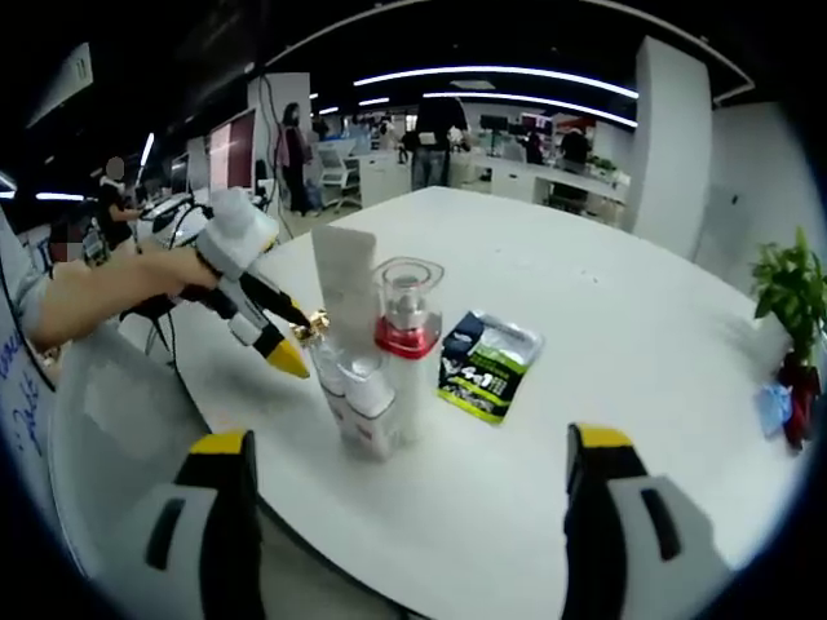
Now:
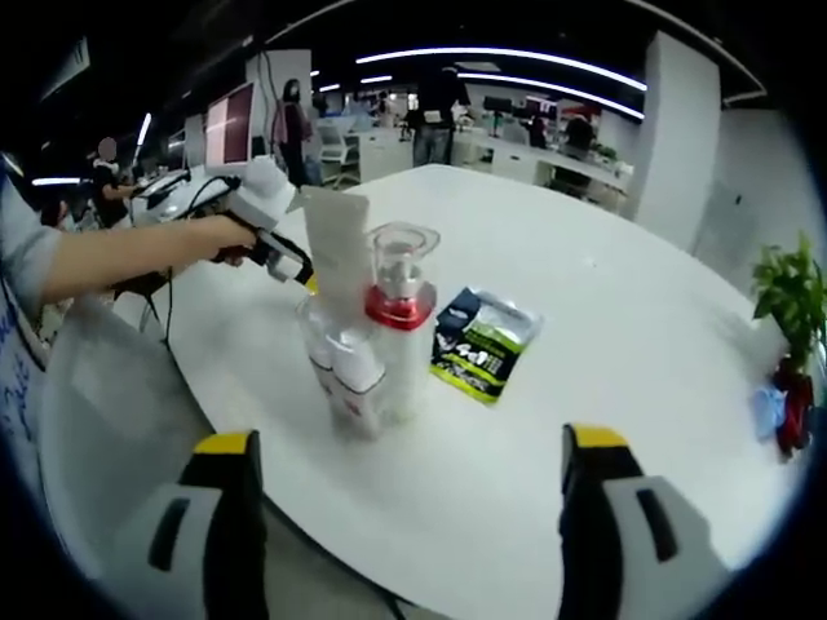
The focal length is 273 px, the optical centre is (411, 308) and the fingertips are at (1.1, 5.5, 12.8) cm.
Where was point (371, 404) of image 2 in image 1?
[382, 428]
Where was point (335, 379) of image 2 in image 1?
[346, 405]
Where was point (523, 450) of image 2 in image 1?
[529, 464]
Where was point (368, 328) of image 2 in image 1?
[378, 357]
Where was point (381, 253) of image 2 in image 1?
[389, 288]
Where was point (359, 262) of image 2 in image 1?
[367, 294]
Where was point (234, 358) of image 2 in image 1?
[244, 383]
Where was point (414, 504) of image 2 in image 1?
[423, 520]
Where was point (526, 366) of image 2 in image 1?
[530, 385]
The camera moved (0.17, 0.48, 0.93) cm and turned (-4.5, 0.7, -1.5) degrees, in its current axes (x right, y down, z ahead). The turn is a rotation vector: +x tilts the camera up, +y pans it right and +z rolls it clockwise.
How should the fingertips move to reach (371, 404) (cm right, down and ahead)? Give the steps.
Same point in image 1: (382, 428)
Lens distortion: small
Corrected for the turn = (382, 428) rotated by (4.5, -0.7, 1.5) degrees = (377, 403)
Shift in x = 377 − 371 = 6 px, too small to triangulate
Estimated depth ≈ 17.9 cm
Right of the camera ≈ -2.8 cm
Down from the camera ≈ 6.7 cm
From the fingertips = (right, down, depth) − fingertips = (-2.8, 6.7, 17.9) − (1.1, 5.5, 12.8) = (-3.9, 1.2, 5.1) cm
Is that point where the fingertips would close? no
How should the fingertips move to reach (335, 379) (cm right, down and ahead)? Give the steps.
Same point in image 1: (346, 405)
Lens distortion: small
Corrected for the turn = (346, 405) rotated by (4.5, -0.7, 1.5) degrees = (342, 380)
Shift in x = 342 − 335 = 7 px, too small to triangulate
Estimated depth ≈ 17.7 cm
Right of the camera ≈ -5.2 cm
Down from the camera ≈ 4.8 cm
From the fingertips = (right, down, depth) − fingertips = (-5.2, 4.8, 17.7) − (1.1, 5.5, 12.8) = (-6.3, -0.7, 4.9) cm
Is that point where the fingertips would close? no
